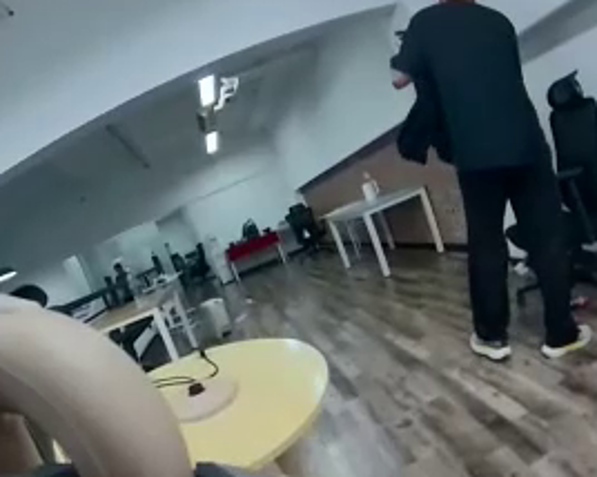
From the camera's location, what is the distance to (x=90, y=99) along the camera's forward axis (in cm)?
201.0

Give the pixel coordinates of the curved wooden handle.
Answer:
[96, 475]

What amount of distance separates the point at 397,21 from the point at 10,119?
3078 mm

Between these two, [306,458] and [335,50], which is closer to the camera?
[306,458]

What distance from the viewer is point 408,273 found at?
12.121 feet

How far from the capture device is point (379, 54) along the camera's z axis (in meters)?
3.463

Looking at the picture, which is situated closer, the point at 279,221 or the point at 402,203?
the point at 402,203

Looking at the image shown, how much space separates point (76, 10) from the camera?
2.008 metres

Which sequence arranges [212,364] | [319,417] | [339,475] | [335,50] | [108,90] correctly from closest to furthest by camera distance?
[212,364] → [339,475] → [319,417] → [108,90] → [335,50]

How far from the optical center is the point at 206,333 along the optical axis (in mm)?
3754

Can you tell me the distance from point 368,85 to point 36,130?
3362 mm

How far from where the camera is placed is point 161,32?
2161 millimetres

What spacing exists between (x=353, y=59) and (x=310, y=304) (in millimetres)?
2716

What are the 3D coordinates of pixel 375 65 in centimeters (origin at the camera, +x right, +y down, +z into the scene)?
(87.2, -175.3, 361.7)

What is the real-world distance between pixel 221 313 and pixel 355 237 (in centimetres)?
269.9

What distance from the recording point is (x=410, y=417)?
1476 mm

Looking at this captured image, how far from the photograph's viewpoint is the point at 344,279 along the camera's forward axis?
4.294 m

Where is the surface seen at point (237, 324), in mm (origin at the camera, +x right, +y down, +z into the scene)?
(-661, 977, 3790)
